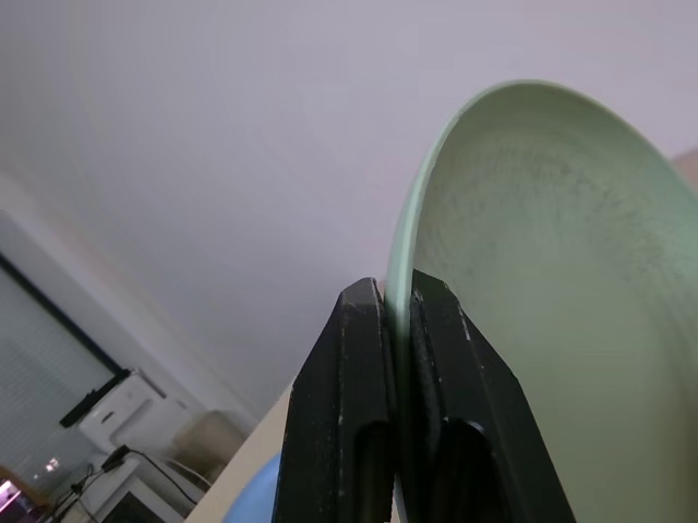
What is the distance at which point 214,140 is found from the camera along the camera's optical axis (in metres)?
0.873

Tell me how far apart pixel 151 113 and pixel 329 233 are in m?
0.464

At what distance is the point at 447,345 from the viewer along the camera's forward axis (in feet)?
0.220

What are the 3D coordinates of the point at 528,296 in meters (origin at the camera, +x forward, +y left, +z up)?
(0.149, -0.064, -0.012)

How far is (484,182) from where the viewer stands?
0.469ft

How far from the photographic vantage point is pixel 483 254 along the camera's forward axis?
13.9 centimetres

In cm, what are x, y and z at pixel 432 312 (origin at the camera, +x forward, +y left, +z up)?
(7.3, -1.5, -0.8)

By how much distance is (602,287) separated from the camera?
173 millimetres

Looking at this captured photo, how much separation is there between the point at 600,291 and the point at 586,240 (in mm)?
21

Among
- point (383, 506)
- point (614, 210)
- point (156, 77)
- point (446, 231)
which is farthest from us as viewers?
point (156, 77)

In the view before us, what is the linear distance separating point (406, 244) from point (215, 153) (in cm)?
88.2

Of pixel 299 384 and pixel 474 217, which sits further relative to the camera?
pixel 474 217

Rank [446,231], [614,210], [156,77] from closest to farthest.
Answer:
1. [446,231]
2. [614,210]
3. [156,77]

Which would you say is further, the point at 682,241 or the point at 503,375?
the point at 682,241

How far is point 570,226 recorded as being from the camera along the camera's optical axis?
0.555 ft

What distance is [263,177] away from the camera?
0.867m

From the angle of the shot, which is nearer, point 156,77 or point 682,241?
point 682,241

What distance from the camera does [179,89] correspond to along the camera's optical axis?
0.847 metres

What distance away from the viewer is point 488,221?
14.3cm

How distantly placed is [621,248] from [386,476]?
0.544 ft

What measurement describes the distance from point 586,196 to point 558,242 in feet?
0.085

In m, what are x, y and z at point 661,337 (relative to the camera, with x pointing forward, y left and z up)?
(0.174, -0.130, -0.031)

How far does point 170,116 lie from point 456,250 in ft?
2.973
